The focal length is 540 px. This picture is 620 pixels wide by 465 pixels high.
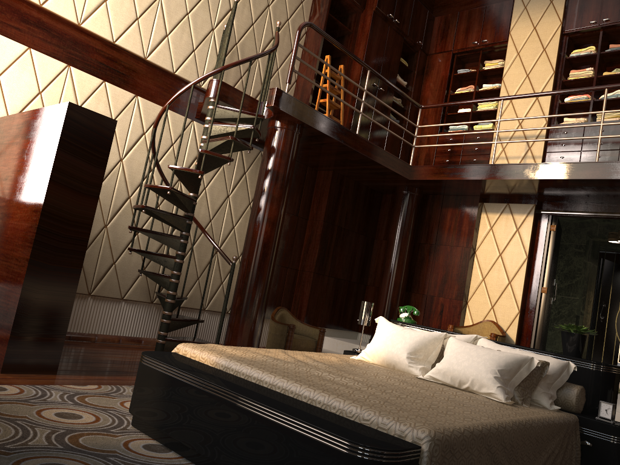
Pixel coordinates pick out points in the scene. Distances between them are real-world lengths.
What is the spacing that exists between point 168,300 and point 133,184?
1.09 meters

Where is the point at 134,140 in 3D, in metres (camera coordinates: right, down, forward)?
(-1.53, -0.80, 4.70)

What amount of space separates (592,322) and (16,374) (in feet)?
21.7

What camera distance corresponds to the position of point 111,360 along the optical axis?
12.7ft

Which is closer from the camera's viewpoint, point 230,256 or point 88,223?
point 88,223

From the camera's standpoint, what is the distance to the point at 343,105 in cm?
597

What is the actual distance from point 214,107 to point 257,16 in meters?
1.61

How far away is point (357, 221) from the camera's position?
6.70m

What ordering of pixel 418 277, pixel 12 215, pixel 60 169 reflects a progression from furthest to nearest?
pixel 418 277 → pixel 12 215 → pixel 60 169

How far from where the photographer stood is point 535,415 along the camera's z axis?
2508mm

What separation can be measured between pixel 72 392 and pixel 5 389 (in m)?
0.31

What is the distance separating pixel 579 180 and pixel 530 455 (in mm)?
3285

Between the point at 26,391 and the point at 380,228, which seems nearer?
the point at 26,391

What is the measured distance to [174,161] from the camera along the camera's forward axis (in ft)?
16.4

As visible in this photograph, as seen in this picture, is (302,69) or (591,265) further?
(591,265)

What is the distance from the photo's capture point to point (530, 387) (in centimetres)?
289

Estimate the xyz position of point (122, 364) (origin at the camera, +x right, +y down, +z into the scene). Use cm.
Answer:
(-132, 93, 378)

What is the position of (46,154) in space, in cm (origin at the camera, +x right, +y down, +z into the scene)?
(-153, -46, 313)

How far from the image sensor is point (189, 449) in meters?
2.12

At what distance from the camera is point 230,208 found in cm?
555

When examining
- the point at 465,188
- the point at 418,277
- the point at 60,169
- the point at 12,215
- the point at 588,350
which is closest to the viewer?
the point at 60,169

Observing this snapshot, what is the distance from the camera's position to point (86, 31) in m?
4.37

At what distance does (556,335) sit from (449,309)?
1812mm
